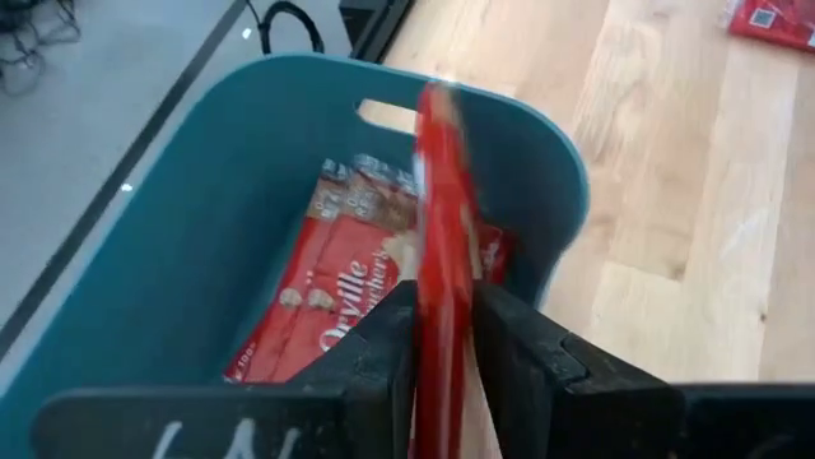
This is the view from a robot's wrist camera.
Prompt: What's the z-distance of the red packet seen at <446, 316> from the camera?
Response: Depth: 9.0 cm.

